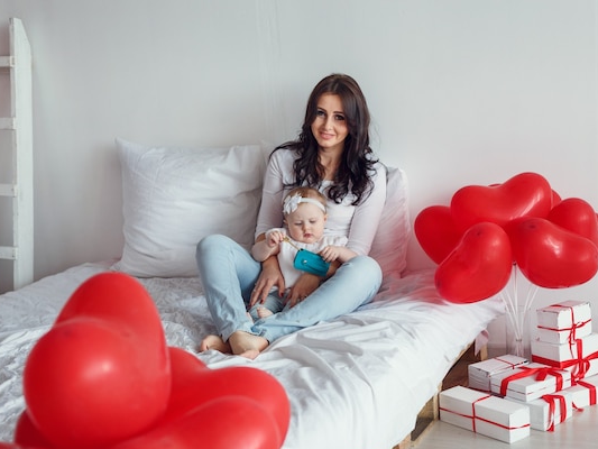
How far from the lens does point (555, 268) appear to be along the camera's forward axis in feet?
6.17

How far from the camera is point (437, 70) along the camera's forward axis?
7.64 feet

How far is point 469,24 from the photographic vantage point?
2273 mm

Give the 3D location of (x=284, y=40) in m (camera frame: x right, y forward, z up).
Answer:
(-0.04, 2.51, 0.57)

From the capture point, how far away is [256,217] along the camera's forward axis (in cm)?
256

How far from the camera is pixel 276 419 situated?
3.53 feet

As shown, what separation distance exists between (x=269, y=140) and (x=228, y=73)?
0.84 feet

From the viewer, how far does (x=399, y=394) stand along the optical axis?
1593 millimetres

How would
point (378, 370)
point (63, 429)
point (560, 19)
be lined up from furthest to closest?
point (560, 19) → point (378, 370) → point (63, 429)

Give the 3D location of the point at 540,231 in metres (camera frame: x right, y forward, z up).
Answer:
(0.56, 1.86, -0.02)

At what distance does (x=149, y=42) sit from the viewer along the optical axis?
273 centimetres

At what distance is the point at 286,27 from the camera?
250 centimetres

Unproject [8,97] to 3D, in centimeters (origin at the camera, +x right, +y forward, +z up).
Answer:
(-104, 292, 45)

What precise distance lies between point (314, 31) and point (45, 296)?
1.13 metres

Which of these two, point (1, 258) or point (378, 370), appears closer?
point (378, 370)

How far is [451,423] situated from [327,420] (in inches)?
24.5

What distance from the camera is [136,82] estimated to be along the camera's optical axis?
277 cm

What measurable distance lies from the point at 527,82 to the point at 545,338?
27.9 inches

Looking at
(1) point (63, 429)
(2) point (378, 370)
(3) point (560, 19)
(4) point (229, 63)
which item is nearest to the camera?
(1) point (63, 429)

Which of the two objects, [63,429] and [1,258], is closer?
[63,429]

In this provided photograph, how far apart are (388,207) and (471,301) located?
501mm

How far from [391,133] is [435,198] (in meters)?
0.24

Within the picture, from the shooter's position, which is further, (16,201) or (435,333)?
(16,201)
